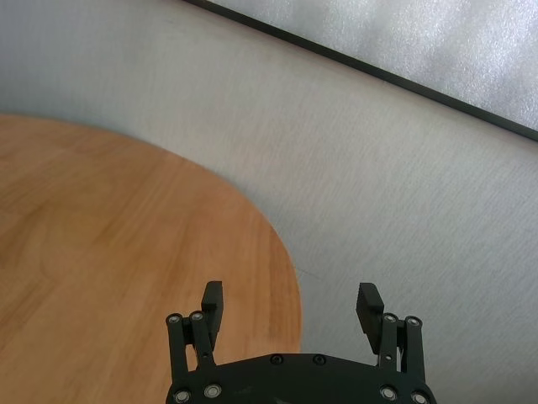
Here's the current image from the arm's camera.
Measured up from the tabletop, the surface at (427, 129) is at 197 mm.
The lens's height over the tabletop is 252 mm.
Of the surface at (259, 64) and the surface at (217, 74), the surface at (259, 64) is higher.
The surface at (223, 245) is 0 mm above the tabletop.
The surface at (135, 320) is 0 mm above the tabletop.
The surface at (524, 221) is 128 mm above the tabletop.
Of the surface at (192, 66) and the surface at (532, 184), the surface at (192, 66) is lower.
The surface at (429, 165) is 152 mm above the tabletop.
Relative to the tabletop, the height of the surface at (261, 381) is 159 mm.
